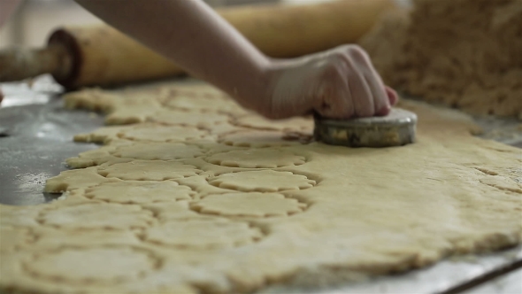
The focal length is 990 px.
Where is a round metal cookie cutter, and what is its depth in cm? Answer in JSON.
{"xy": [368, 130], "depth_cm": 77.0}
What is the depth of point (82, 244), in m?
0.57
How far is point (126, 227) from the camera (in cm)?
59.2
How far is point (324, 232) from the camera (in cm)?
58.4
